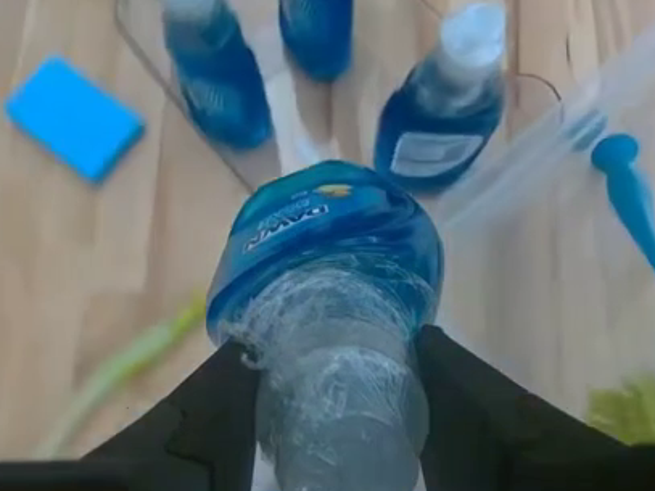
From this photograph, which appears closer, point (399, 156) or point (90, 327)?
point (399, 156)

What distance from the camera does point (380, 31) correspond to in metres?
0.444

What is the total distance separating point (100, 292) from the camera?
38.7 cm

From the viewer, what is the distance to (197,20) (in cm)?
28.3

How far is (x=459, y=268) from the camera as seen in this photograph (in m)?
0.393

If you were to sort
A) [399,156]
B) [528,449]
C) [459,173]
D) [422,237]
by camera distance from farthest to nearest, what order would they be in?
[459,173] → [399,156] → [422,237] → [528,449]

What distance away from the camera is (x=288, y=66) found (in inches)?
17.16

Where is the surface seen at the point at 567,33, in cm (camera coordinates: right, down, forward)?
(19.1, -17.0, 44.3)

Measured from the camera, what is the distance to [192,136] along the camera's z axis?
42.0cm

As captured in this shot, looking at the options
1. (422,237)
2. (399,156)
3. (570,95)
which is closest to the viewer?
(422,237)

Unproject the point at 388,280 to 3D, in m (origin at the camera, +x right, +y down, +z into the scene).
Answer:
(0.012, 0.007, 0.111)

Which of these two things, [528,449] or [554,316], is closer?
[528,449]

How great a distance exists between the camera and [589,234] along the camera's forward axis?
39.9 centimetres

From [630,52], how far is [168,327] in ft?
1.363

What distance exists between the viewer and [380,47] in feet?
1.444

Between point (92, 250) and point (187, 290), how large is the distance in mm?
85

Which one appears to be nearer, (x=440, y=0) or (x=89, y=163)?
(x=89, y=163)

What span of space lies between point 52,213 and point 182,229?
4.33 inches

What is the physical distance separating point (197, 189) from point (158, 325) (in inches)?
4.47

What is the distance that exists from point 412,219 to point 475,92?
0.177 meters

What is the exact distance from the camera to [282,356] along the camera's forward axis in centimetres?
8.9

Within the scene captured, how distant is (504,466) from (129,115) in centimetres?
41.2

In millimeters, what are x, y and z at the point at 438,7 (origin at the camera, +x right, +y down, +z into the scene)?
(91, -197, 450)
